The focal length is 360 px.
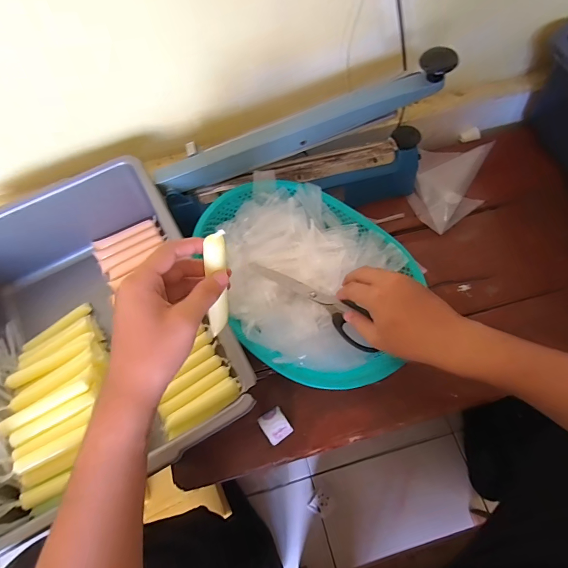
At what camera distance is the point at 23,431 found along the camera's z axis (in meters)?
0.405

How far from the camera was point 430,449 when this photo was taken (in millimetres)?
720

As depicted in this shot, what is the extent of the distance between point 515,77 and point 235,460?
0.793 meters

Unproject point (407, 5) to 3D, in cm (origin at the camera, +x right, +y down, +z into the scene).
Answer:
(16.9, -38.1, 48.8)

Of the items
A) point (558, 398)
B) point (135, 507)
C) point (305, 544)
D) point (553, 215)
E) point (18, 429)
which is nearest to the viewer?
point (135, 507)

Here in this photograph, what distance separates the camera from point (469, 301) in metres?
0.530

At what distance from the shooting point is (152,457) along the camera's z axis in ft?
1.081

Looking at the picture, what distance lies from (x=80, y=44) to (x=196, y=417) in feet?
2.441

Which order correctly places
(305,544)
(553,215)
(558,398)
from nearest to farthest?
(558,398)
(553,215)
(305,544)

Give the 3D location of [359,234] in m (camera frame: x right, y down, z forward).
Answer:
(0.103, -0.068, 0.485)

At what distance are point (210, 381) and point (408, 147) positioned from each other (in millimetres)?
450

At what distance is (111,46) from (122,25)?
0.149 feet

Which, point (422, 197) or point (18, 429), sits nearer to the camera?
point (18, 429)

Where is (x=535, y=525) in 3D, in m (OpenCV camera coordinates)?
(0.307, 0.295, 0.436)

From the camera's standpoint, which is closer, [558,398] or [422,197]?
[558,398]

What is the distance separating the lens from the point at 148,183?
48.2 cm

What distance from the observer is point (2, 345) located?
0.489m

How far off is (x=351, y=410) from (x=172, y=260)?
331 mm

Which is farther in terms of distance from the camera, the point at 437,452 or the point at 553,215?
the point at 437,452

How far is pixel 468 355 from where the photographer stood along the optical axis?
313mm

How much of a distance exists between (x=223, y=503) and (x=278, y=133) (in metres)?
0.618

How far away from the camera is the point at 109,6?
0.699 meters

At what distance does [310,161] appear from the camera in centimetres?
53.3
